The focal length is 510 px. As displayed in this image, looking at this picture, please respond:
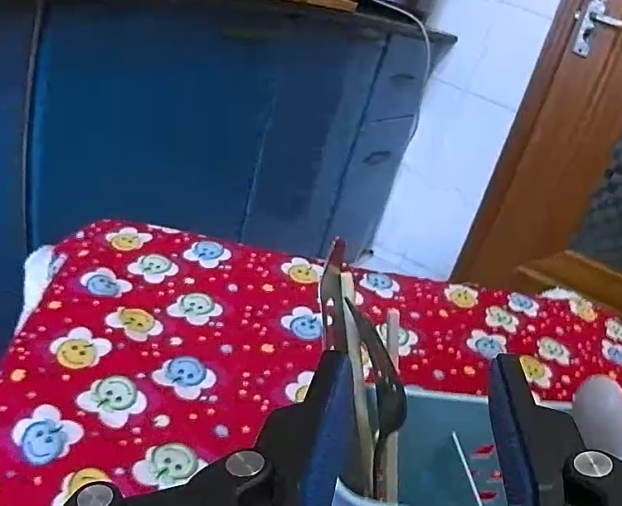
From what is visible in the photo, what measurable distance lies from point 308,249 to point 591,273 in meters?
0.831

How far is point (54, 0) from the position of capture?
0.436 meters

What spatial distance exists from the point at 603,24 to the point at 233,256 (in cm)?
122.9

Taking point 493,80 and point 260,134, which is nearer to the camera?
point 260,134

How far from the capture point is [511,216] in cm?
142.5

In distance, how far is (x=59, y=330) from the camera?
31.5 cm

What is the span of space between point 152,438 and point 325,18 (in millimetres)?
783

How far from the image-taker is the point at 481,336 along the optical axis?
0.433m

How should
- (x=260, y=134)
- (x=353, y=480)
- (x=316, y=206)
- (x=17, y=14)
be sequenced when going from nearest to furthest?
(x=353, y=480), (x=17, y=14), (x=260, y=134), (x=316, y=206)

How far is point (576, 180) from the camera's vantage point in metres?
1.296

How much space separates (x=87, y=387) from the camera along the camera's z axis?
28.4 centimetres

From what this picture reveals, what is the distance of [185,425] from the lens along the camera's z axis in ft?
0.934

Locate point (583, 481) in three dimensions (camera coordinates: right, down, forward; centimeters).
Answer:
(4.1, 3.7, 6.7)

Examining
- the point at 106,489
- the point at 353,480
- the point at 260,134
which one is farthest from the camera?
the point at 260,134

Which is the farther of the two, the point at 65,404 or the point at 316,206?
the point at 316,206

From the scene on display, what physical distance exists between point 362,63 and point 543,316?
76.3 cm

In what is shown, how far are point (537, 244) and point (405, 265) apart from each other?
1.526 ft

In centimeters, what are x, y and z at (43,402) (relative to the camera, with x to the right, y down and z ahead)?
(-15.9, 8.5, 25.9)

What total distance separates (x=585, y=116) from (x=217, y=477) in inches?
56.44

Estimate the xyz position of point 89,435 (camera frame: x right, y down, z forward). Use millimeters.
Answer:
(-128, 99, 255)

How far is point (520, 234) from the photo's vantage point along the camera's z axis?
4.690 feet

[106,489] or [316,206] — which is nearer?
[106,489]

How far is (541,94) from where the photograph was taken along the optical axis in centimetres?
127.9
